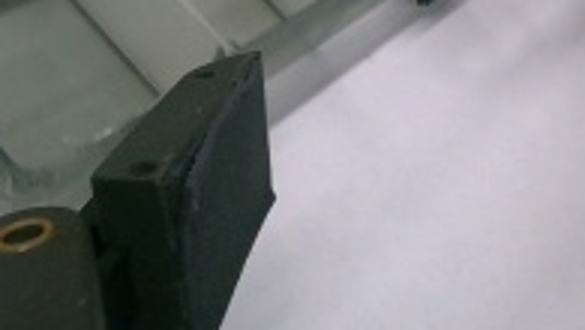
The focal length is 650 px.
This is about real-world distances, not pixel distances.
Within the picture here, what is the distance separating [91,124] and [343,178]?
0.07 metres

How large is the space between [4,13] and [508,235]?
6.13 inches

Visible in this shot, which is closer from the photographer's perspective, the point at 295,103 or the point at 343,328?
the point at 343,328

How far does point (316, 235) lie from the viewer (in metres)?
0.18

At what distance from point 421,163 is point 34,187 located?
0.11 m

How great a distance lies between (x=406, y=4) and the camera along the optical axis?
227 mm

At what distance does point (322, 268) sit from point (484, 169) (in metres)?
0.07

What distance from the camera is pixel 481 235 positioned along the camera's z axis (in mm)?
198

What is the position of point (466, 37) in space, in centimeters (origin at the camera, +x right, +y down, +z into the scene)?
(6.4, -4.7, 23.1)

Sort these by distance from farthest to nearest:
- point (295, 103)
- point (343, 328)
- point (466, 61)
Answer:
point (466, 61) > point (295, 103) > point (343, 328)

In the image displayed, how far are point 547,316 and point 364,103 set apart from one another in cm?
8.6

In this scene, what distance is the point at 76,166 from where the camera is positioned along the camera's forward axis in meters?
0.13

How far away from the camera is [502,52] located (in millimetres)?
233

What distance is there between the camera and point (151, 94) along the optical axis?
0.18 meters

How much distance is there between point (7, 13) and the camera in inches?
7.06

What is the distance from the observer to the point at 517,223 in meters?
0.20

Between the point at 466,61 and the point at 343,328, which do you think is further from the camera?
the point at 466,61

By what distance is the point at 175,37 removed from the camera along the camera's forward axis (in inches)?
6.28

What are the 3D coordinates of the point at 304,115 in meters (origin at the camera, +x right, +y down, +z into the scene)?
(0.004, -0.015, 0.197)

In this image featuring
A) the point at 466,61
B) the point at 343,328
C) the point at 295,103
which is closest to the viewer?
the point at 343,328

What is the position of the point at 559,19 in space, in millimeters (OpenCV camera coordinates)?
(110, -60, 252)
